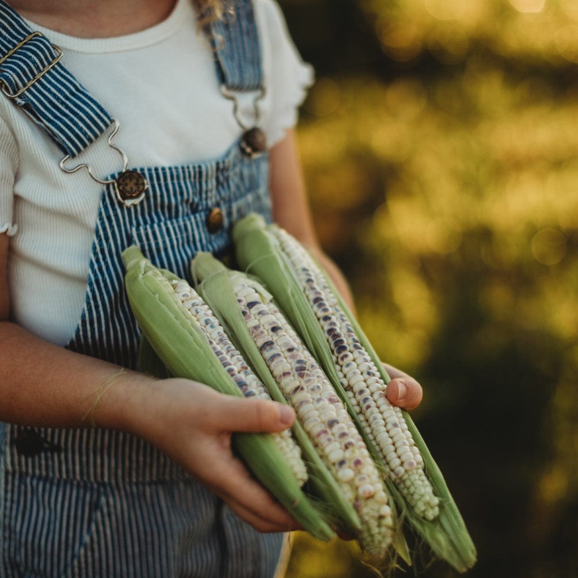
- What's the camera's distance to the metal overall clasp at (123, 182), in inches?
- In this image, the depth of the metal overall clasp at (123, 182) is roughly 17.1 in.
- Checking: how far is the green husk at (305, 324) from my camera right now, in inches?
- The green husk at (305, 324) lies at roughly 17.2 in from the camera.
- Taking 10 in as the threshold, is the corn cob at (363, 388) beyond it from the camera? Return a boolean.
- True
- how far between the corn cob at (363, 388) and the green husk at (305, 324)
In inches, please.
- As the crow flies, the corn cob at (363, 388) to the green husk at (305, 324) is 1.9 in.
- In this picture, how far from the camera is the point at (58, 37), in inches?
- The distance from the camera to the point at (58, 37) is 17.1 in.
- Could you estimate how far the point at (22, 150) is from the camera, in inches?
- The estimated depth of the point at (22, 150) from the camera is 16.4 in.
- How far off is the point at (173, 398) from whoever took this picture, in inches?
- The camera depth at the point at (173, 398) is 15.2 in.
